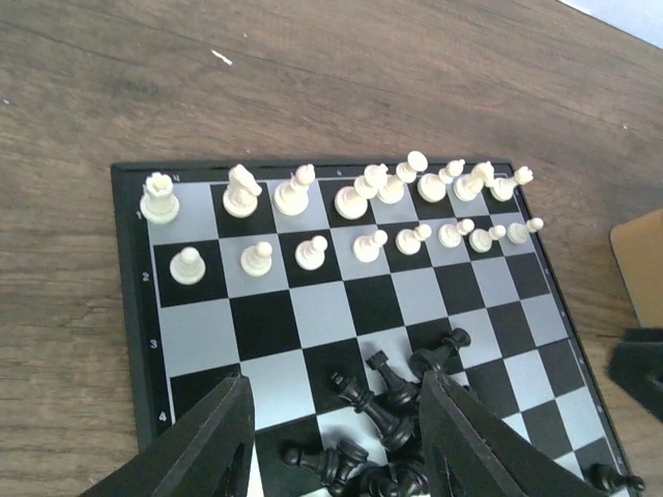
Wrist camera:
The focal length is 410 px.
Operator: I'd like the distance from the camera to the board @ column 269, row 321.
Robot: Approximately 204 mm.
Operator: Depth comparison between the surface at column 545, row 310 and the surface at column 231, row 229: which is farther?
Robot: The surface at column 545, row 310, I'd say.
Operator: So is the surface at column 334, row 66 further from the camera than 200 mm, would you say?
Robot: Yes.
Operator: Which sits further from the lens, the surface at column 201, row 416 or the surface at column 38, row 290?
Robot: That's the surface at column 38, row 290.
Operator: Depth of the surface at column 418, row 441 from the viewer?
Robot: Around 205 mm.
